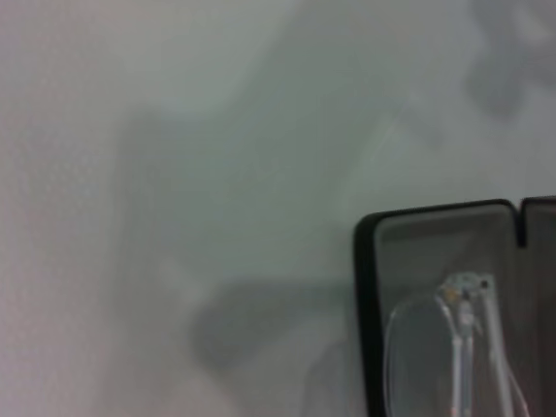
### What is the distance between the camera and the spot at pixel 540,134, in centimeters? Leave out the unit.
25.0

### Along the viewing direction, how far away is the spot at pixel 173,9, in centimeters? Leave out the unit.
19.3

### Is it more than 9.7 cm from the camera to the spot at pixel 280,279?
Yes.

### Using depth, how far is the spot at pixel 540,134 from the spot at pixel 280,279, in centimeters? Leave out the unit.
13.2

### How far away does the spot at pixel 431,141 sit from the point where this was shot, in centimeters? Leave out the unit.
22.9

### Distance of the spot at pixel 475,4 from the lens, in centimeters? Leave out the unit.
23.8

